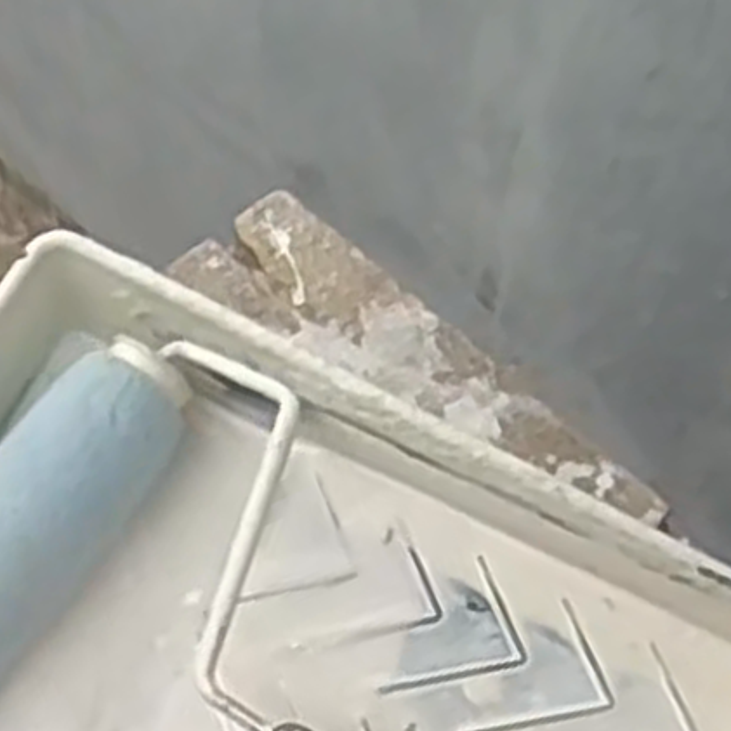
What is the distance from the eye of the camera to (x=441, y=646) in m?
0.50

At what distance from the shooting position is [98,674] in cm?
50.3

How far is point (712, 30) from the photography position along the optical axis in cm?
71.9

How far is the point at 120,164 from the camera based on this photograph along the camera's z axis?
4.884 ft

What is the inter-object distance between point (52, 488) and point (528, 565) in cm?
18.2

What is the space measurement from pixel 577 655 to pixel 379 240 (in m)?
0.72

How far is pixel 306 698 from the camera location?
48.5 cm

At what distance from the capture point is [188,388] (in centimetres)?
52.9

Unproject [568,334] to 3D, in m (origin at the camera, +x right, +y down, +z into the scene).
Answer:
(0.154, -0.021, 1.038)

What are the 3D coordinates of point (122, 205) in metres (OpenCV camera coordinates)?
(-0.282, -0.180, 1.574)

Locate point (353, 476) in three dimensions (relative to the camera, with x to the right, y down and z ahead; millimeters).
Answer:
(-5, 44, 525)

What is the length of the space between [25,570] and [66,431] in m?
0.05

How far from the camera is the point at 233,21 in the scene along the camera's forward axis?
1091 mm

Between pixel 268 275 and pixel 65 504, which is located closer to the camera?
pixel 65 504

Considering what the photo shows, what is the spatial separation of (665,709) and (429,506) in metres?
0.12

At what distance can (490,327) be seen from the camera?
1.12 meters

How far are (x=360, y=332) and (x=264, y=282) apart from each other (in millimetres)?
50

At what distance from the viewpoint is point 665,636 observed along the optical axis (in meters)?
0.50

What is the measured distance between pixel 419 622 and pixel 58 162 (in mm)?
1229
